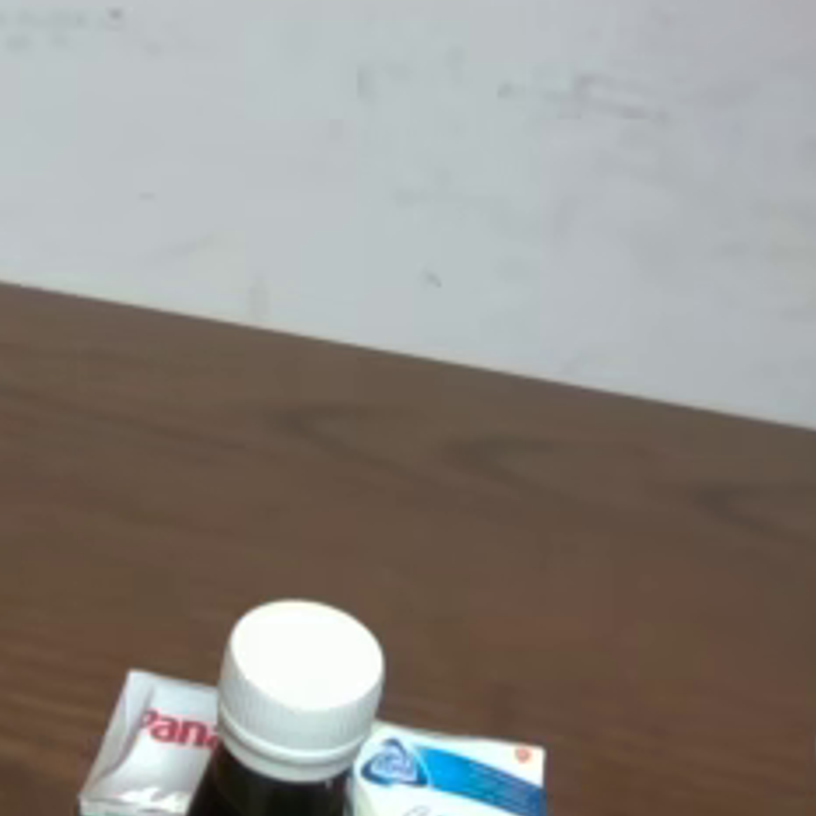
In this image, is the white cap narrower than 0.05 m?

yes

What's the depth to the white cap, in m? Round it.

0.21

